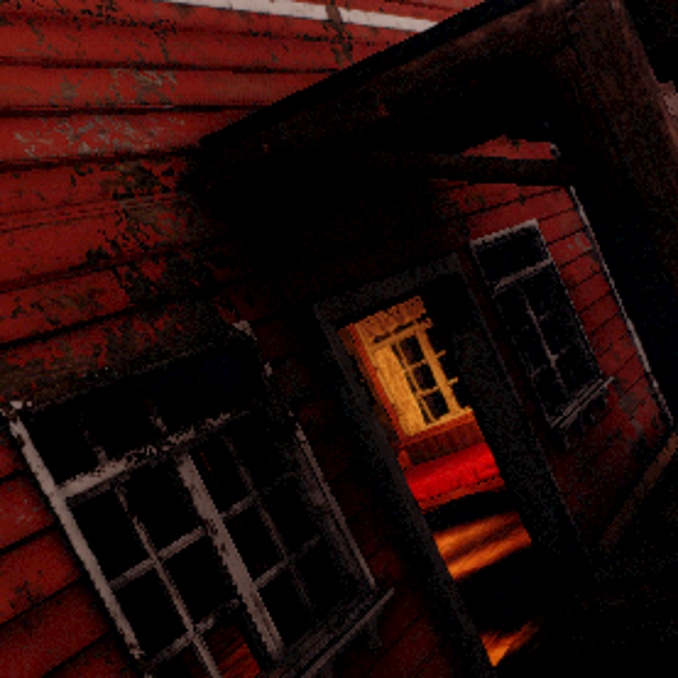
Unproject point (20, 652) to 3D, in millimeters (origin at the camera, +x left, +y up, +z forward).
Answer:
(1030, -1008, 2298)

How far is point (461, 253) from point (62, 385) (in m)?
3.65

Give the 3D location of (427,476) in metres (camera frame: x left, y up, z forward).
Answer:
(-0.89, -1.47, 8.07)

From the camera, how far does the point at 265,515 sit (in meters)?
3.46

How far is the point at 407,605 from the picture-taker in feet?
12.8

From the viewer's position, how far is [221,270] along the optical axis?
3.82 meters

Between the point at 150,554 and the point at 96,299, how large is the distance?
104 cm

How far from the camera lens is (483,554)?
6.69 m

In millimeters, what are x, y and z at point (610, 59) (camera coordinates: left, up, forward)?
(-861, 850, 2901)

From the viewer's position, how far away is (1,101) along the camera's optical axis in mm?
3212

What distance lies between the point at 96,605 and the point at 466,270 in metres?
3.92

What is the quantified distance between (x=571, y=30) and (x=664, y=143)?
48cm

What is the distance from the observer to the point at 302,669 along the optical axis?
3.10m

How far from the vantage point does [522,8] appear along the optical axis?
317cm

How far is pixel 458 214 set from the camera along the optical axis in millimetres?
6051

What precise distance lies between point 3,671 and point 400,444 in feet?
24.7

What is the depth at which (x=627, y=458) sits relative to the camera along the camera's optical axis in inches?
274

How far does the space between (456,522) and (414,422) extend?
158 centimetres
